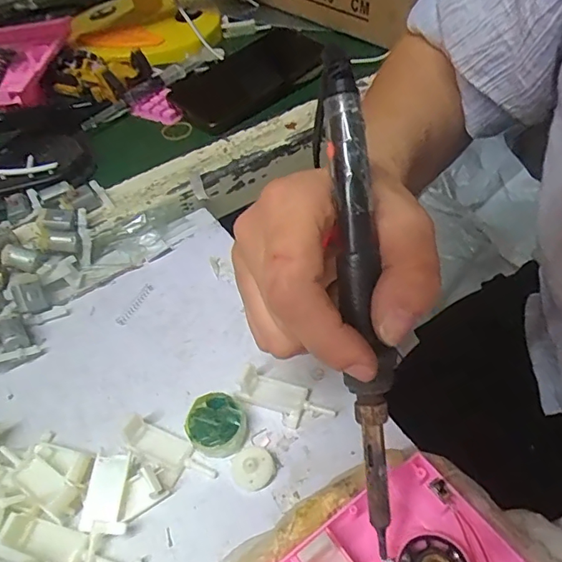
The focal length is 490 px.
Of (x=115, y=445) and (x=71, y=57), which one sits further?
(x=71, y=57)

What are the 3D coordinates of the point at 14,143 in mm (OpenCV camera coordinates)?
(-258, -133, 477)

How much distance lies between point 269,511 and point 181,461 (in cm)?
5.6

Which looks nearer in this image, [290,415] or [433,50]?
[290,415]

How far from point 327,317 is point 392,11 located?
1.621 ft

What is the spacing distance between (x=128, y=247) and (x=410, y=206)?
24.8 centimetres

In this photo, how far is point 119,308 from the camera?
13.67 inches

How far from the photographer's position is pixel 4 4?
74.5 cm

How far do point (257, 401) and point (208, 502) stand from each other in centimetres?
6.2

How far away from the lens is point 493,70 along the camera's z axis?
294mm

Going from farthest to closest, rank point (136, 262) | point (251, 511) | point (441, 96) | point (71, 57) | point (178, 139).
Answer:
1. point (71, 57)
2. point (178, 139)
3. point (136, 262)
4. point (441, 96)
5. point (251, 511)

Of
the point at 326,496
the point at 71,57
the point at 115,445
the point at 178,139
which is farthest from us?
the point at 71,57

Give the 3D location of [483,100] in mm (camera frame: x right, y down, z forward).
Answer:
(132, -118, 328)

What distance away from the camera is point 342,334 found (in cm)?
16.9

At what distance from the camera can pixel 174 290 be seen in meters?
0.35

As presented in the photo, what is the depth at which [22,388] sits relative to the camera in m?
0.31

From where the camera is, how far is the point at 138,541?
0.25 meters

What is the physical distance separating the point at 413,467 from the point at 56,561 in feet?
0.60

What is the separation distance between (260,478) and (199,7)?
0.60 metres

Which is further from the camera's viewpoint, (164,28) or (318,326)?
(164,28)

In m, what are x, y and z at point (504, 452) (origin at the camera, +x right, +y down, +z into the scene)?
(0.160, 0.123, 0.351)

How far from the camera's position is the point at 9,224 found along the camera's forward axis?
404 millimetres

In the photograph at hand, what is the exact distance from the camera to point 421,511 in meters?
0.22
